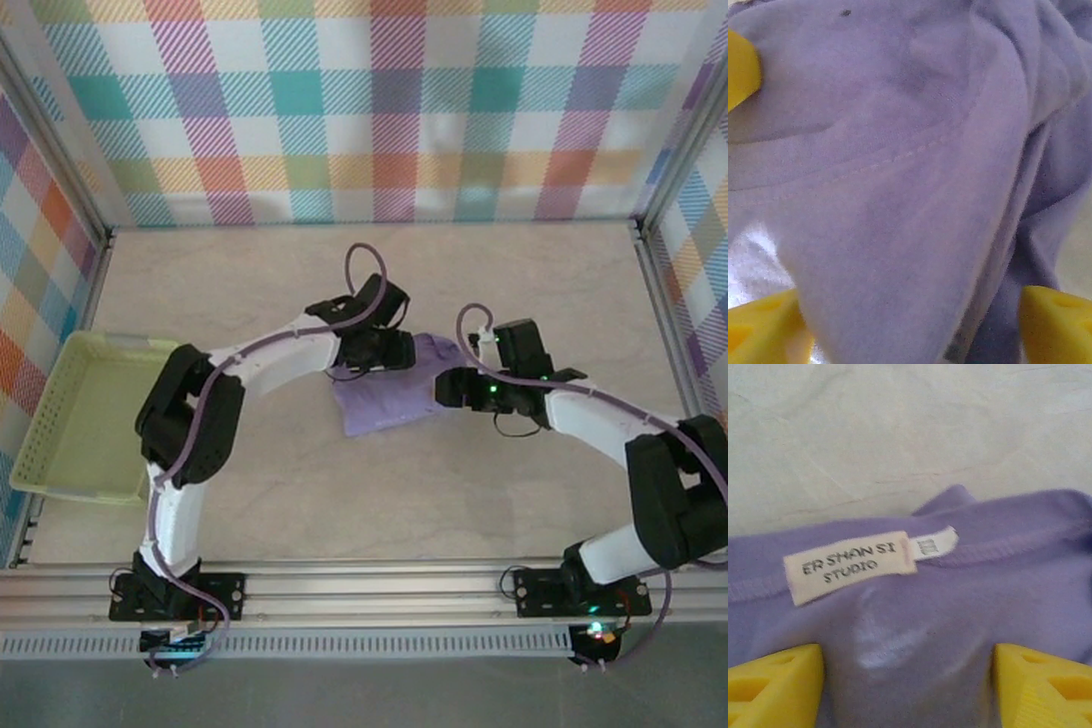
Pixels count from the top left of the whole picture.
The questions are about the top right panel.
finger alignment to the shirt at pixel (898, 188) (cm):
left 0 / up 4
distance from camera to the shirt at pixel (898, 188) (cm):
8
